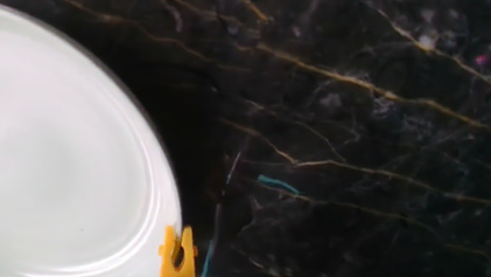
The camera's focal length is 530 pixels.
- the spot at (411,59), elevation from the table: 0.0 centimetres.
